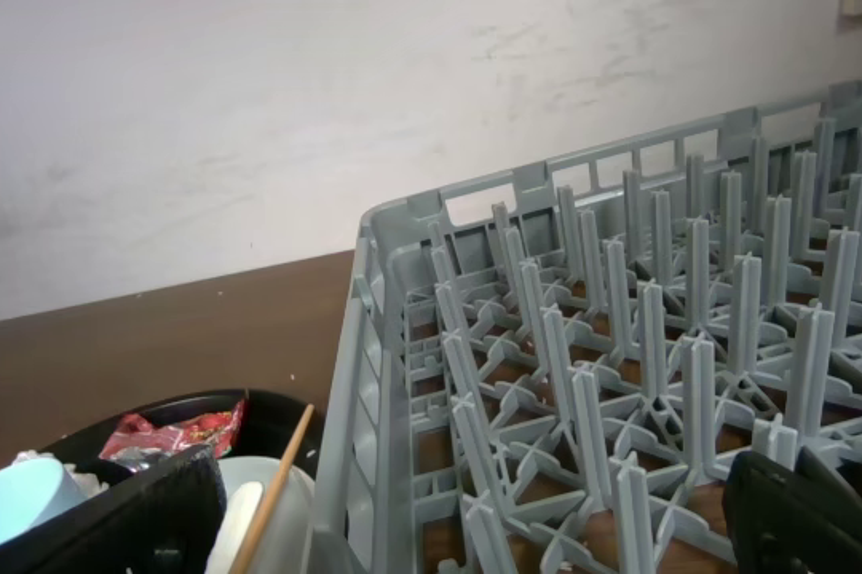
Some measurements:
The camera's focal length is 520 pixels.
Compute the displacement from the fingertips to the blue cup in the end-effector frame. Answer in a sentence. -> In gripper coordinates, the offset from the fingertips to the blue cup is 21.8 cm to the left, 12.8 cm down and 11.4 cm forward.
